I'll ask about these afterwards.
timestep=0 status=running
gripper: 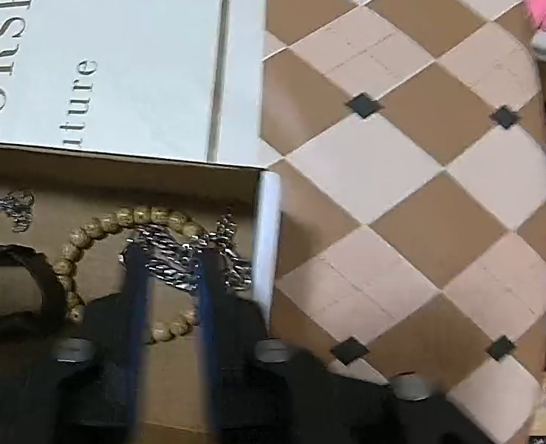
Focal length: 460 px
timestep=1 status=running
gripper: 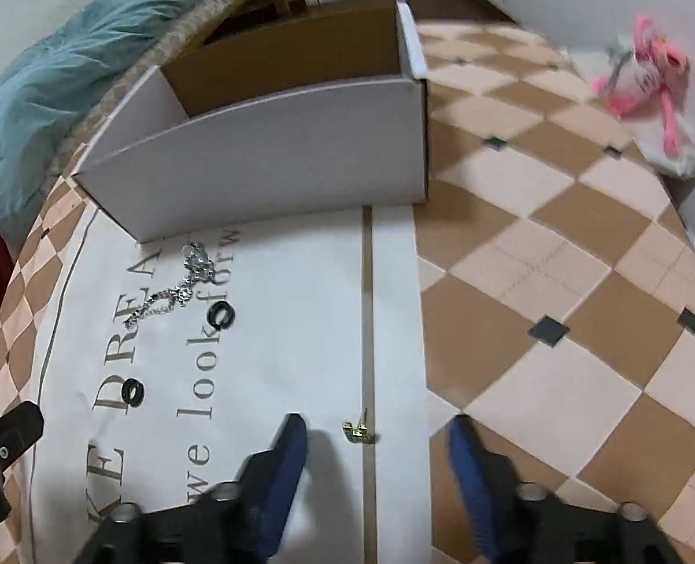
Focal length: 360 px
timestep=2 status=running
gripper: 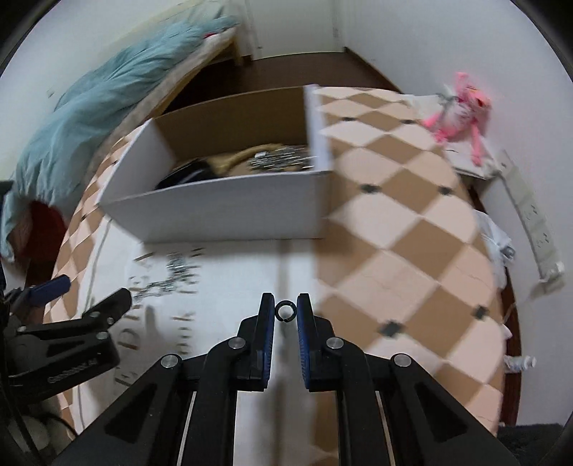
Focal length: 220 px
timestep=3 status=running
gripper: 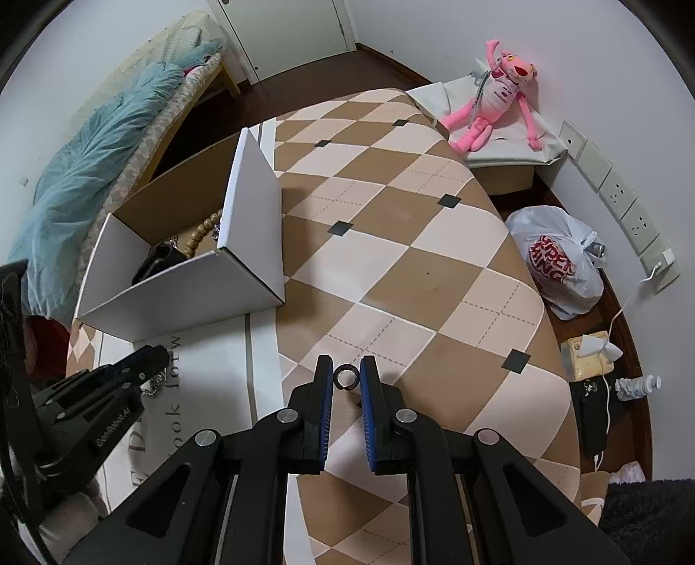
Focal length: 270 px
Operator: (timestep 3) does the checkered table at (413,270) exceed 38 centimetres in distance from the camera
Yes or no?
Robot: no
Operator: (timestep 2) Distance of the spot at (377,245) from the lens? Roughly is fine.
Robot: 16 centimetres
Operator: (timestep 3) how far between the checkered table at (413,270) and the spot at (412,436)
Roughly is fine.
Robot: 11 centimetres
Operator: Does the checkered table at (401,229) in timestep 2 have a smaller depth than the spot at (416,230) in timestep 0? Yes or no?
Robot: yes
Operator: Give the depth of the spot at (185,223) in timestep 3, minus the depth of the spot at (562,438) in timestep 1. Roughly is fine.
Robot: 13 centimetres
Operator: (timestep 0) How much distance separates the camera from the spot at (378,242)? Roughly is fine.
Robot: 22 centimetres
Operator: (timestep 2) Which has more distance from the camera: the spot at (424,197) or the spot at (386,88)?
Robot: the spot at (386,88)
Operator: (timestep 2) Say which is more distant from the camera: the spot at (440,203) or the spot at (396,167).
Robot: the spot at (396,167)
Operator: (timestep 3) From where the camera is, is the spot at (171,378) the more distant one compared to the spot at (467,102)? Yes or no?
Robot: no
